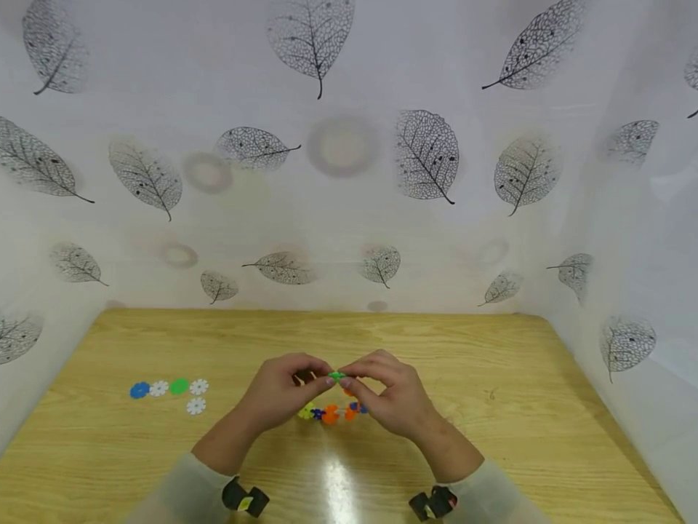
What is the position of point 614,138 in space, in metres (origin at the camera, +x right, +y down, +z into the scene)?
(0.391, -0.203, 0.548)

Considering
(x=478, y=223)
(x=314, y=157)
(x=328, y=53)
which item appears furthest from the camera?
(x=478, y=223)

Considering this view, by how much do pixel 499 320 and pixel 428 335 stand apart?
175 mm

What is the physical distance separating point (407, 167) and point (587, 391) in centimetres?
56.5

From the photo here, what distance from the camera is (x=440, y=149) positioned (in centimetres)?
50.4

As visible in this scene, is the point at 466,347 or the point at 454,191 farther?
the point at 466,347

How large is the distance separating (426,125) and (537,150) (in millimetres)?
173

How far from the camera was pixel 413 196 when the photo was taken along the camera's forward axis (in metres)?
0.545

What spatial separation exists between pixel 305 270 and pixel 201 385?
30.1 centimetres

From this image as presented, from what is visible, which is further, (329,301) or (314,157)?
(329,301)

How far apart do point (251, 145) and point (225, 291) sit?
367 millimetres

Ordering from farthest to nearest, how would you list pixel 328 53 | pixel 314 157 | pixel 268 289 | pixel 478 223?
pixel 268 289 > pixel 478 223 > pixel 314 157 > pixel 328 53

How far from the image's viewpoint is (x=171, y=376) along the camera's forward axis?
0.608 meters

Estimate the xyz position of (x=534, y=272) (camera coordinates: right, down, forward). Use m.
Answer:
(0.362, 0.023, 0.714)

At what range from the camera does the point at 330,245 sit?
2.029ft

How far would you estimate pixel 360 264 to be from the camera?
0.660 metres

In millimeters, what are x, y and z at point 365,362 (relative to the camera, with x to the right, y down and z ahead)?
(22, 152, 472)

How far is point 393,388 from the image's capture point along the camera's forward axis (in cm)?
44.0

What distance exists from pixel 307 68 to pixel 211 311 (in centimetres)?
56.1

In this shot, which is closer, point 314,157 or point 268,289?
point 314,157

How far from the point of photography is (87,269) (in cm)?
63.6

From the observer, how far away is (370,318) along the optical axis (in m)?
0.758

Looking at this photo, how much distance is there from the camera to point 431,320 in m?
0.765
